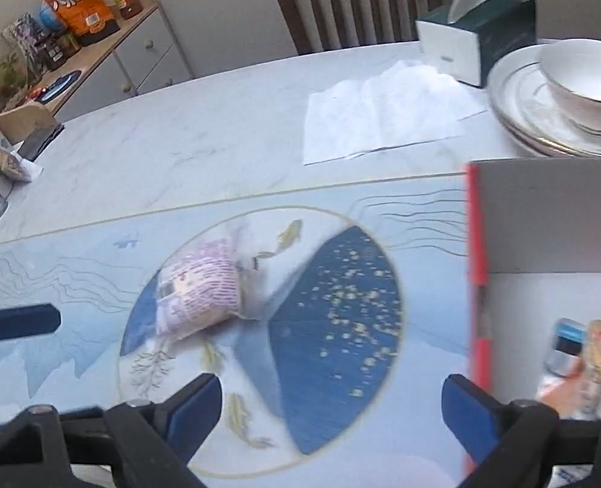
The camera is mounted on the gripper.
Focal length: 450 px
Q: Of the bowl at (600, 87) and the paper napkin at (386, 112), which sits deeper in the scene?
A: The paper napkin
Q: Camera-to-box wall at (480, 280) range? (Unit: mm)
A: 195 millimeters
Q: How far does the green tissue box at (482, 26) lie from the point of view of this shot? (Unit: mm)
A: 424 millimeters
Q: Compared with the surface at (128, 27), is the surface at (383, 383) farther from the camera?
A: Nope
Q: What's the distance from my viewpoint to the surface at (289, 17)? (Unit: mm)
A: 1170 millimeters
